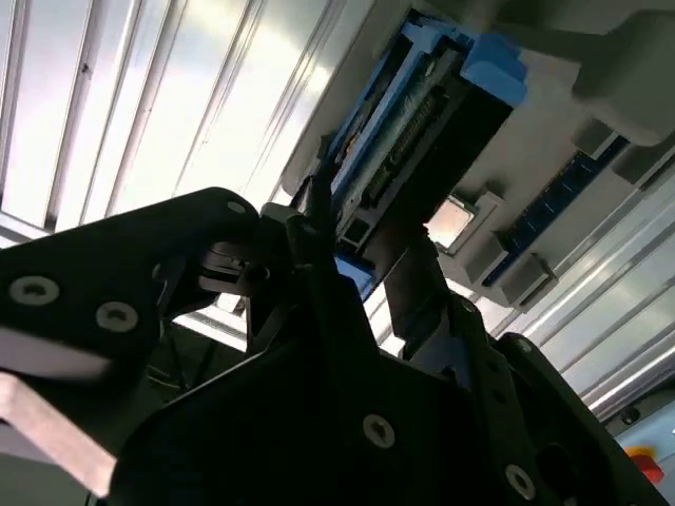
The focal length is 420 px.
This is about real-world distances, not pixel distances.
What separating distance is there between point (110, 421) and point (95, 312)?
1.7cm

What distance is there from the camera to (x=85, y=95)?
28.8 centimetres

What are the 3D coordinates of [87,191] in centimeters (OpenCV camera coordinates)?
(-19.6, -4.7, 32.7)

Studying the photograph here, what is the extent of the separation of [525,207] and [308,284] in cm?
26.4

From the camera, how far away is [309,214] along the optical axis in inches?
4.97

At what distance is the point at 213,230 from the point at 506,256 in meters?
0.261

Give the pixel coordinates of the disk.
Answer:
(422, 116)

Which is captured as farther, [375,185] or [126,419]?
[375,185]

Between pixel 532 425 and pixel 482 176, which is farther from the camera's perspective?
pixel 482 176

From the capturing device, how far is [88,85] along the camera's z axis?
0.933 feet

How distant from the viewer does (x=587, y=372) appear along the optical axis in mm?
404

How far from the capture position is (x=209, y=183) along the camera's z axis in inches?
12.55

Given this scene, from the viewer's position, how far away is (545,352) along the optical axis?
1.287ft

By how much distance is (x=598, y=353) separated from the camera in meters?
0.390

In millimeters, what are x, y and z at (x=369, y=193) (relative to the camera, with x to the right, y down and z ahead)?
(12, -20, 142)

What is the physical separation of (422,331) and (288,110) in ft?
0.689

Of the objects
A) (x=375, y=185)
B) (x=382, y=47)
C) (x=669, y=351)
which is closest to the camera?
(x=375, y=185)

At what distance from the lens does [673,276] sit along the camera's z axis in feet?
1.118
